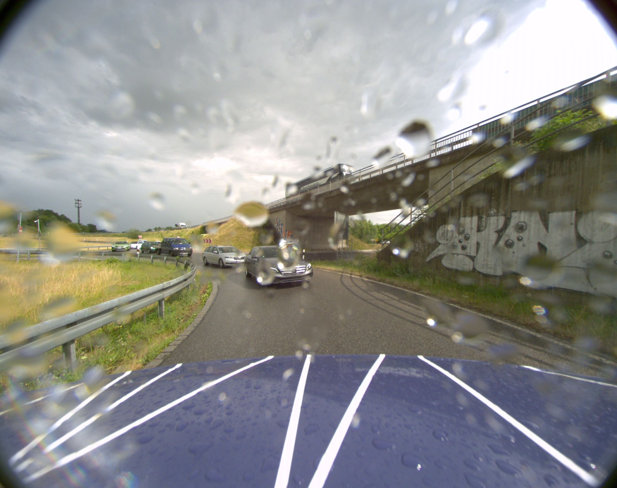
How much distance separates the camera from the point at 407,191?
1639 cm

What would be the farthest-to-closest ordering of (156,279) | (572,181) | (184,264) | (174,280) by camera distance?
(184,264) → (156,279) → (174,280) → (572,181)

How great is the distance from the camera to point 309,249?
27.7 m

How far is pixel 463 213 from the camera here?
7322 millimetres

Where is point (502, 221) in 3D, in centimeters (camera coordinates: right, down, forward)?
(551, -69, 619)

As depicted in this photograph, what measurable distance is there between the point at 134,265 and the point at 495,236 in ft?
67.3

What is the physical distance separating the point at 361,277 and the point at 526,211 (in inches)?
221

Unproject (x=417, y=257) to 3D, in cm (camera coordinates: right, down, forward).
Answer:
(458, 49, 921)

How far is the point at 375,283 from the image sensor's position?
8.14m

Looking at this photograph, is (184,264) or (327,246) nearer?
(184,264)

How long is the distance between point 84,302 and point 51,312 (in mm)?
1149

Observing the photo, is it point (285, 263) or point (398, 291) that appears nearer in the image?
point (398, 291)

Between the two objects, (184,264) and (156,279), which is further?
(184,264)

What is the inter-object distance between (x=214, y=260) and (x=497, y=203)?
1453 cm

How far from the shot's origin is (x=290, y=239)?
31.8 metres

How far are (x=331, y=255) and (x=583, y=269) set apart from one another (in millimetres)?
19680

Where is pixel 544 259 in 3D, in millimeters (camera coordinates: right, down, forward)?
(5652, 324, 5210)

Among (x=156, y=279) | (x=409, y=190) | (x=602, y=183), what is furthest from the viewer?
(x=409, y=190)

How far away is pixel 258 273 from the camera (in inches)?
321

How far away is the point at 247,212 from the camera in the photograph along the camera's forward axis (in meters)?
38.5

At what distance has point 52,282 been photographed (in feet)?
34.8

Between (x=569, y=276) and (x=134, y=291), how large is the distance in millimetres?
12861

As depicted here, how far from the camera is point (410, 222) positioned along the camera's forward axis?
977 cm
